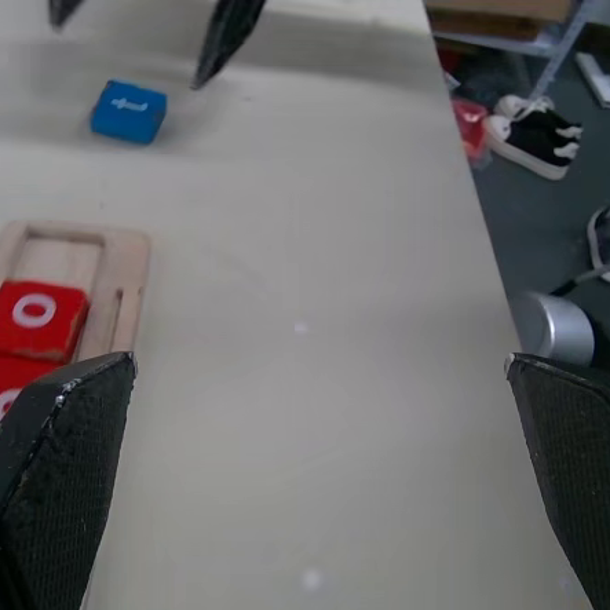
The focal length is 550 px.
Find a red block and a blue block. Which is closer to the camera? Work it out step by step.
Red block: pixel (35, 320), depth ≈ 19.3 cm
Blue block: pixel (130, 113), depth ≈ 25.5 cm
Comparison: 19.3 < 25.5
Answer: red block
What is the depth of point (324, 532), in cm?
17.2
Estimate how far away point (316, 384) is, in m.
0.202
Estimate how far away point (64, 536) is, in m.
0.070
